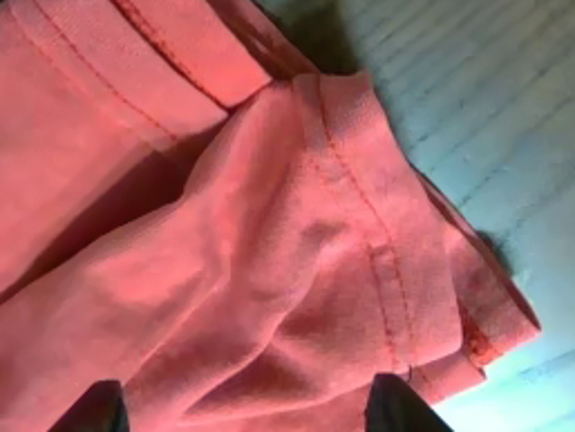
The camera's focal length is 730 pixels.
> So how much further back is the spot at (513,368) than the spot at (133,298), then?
Roughly 1.9 in
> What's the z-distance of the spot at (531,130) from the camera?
Roughly 7.3 in
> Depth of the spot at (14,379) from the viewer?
Roughly 7.1 in
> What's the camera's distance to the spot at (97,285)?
Roughly 6.8 in
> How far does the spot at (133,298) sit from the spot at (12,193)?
Roughly 1.5 in
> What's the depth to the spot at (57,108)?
Roughly 6.3 in
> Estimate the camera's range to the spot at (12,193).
Roughly 6.7 in
